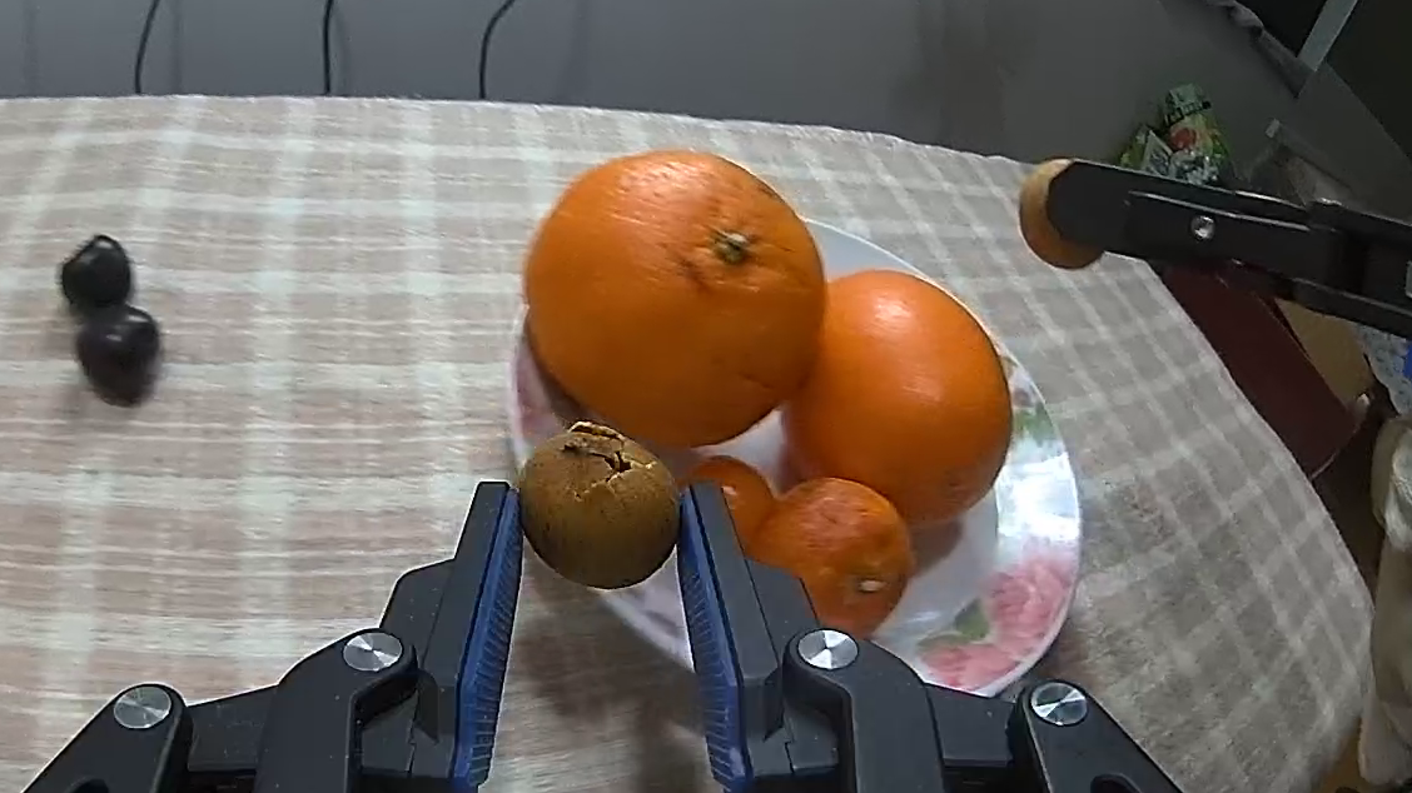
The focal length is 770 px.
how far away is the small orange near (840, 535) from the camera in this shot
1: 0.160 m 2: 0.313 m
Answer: 1: 0.160 m
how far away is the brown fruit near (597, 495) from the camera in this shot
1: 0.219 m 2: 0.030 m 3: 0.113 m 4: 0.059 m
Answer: 3: 0.113 m
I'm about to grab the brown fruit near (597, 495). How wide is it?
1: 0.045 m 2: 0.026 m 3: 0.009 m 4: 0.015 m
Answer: 2: 0.026 m
